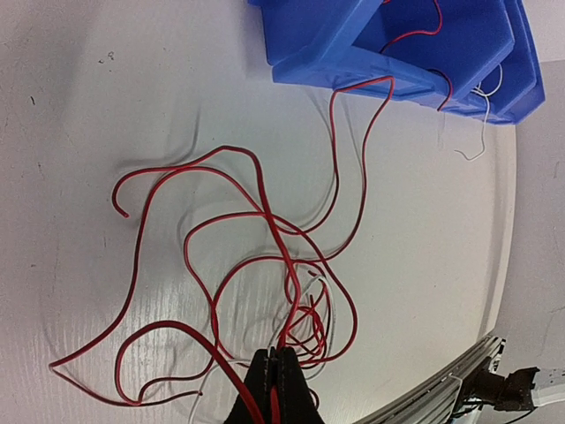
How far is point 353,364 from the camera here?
231mm

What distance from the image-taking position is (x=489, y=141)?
41.7 cm

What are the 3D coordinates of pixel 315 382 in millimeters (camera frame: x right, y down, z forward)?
(32, 136, 206)

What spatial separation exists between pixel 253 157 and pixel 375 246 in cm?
12.9

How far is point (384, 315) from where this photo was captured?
24.9cm

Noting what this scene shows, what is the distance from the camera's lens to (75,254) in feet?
0.38

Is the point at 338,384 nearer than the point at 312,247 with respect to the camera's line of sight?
No

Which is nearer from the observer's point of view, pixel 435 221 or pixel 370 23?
pixel 370 23

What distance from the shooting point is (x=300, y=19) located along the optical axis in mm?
131

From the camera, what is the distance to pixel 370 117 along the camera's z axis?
221 millimetres

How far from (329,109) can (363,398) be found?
0.868 ft

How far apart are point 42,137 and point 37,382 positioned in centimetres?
12.0

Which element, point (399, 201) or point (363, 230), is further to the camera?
point (399, 201)

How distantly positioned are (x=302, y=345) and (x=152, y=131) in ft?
0.54

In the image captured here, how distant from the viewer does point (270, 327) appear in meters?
0.18

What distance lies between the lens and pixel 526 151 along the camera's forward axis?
22.77 inches

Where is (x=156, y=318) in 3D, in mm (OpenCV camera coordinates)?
(-60, 56, 138)
